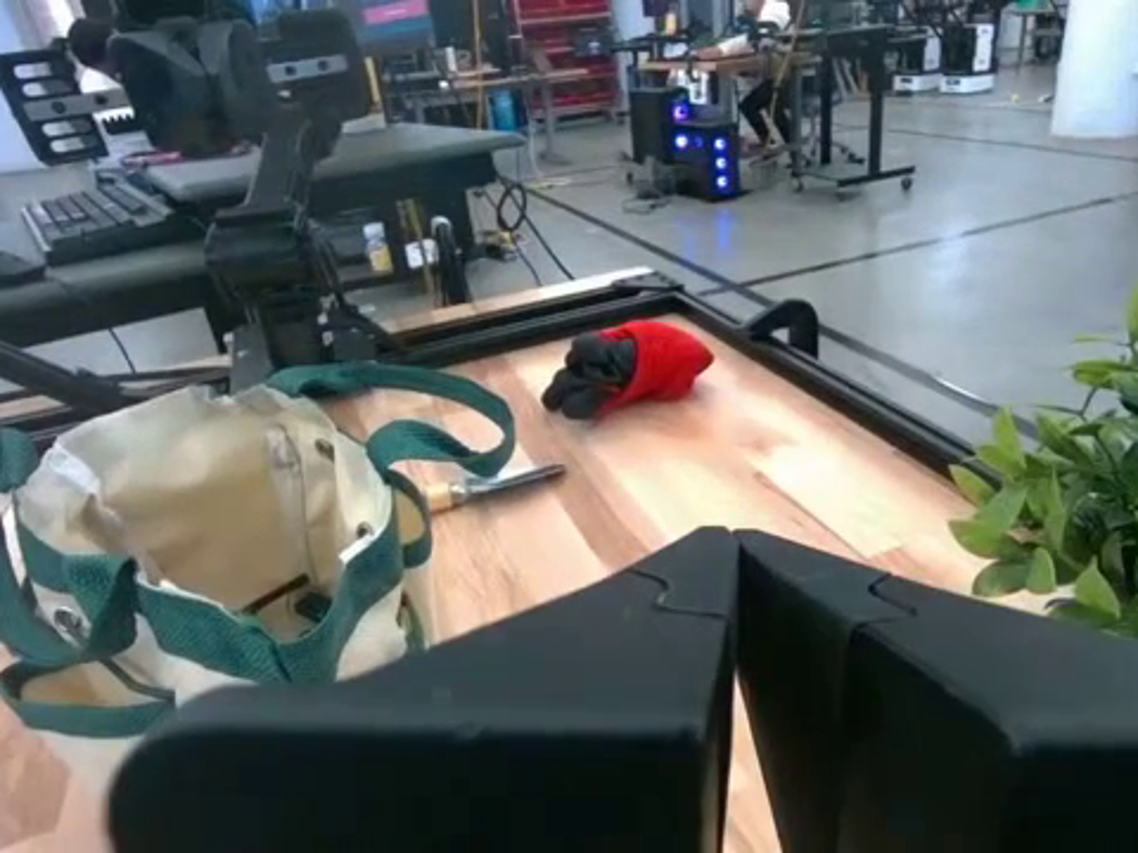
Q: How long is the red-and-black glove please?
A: 128 mm
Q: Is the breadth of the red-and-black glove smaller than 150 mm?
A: yep
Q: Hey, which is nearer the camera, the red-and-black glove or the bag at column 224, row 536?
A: the bag
